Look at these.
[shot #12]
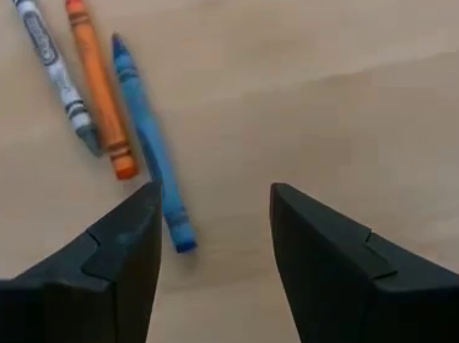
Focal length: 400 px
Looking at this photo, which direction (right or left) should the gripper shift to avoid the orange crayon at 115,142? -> right
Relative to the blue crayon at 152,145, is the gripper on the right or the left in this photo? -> right
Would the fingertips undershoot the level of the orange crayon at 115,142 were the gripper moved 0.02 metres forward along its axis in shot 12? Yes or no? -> yes
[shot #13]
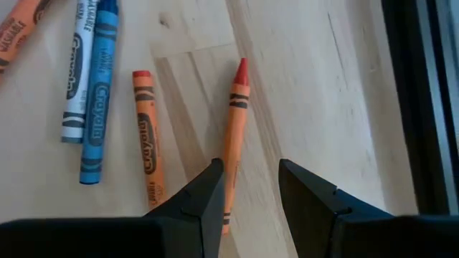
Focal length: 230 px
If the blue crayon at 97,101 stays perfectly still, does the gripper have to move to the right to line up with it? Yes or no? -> no
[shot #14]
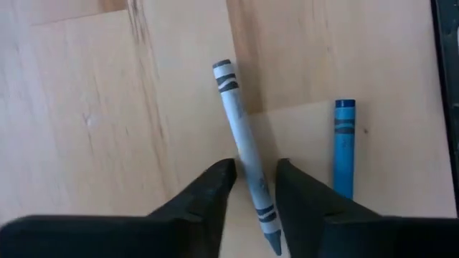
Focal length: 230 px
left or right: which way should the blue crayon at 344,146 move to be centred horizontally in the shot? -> left
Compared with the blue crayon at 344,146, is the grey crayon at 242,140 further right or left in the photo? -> left
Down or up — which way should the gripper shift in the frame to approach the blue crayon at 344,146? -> up
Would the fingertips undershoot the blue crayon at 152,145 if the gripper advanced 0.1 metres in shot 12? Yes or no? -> no
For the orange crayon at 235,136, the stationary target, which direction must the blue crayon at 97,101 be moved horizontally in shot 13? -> right
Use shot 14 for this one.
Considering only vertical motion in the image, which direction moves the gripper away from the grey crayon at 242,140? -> down
